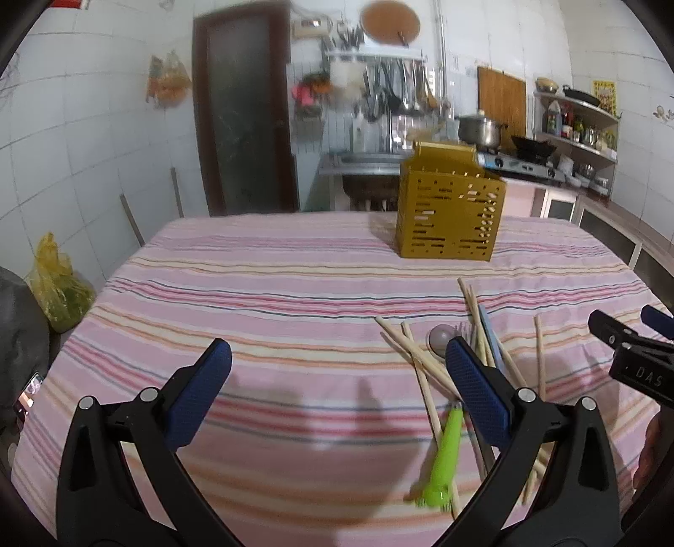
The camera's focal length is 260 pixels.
<question>Compare the depth of the striped tablecloth @ <273, 303> and pixel <419, 206>; which is closer to the camera?</question>
<answer>The striped tablecloth @ <273, 303>.</answer>
<question>What's the z-distance of pixel <189, 86> from the camera (cm)? Round it. Don't use digits.</question>
<answer>One hundred eighteen centimetres.</answer>
<question>Please compute the straight-line distance between the striped tablecloth @ <273, 303> and pixel <464, 86>. Give it in cm. Round it. Don't use digits.</question>
<answer>One hundred seventy-seven centimetres.</answer>
<question>With pixel <268, 409> as zero, what's the depth of pixel <464, 86> (cm)? Round it. Don't use digits.</question>
<answer>One hundred five centimetres.</answer>
<question>the depth at pixel <520, 80> (cm)? Round it. Don't use digits.</question>
<answer>One hundred thirteen centimetres.</answer>
<question>How far does pixel <419, 206> sit from pixel <520, 80> (cm)? Round it. Don't use digits.</question>
<answer>One hundred ninety-one centimetres.</answer>
<question>pixel <324, 365> further from lens than pixel <119, 280></question>
<answer>No.</answer>
